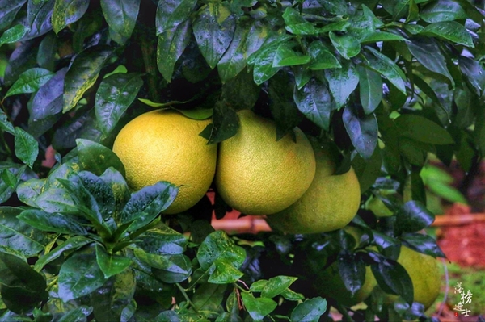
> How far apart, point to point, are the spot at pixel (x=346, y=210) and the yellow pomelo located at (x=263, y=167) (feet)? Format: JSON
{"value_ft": 0.8}
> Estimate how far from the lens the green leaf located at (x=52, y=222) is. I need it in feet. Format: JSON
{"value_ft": 4.0}
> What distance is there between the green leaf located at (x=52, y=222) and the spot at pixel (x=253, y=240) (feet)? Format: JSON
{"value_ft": 2.6}
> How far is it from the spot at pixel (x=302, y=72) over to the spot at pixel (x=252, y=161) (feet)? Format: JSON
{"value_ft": 0.6}
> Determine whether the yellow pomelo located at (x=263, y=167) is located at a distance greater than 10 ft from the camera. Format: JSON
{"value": false}
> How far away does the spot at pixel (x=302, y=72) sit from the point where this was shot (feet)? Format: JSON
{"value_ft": 4.4}
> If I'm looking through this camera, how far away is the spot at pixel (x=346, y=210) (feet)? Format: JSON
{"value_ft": 5.4}
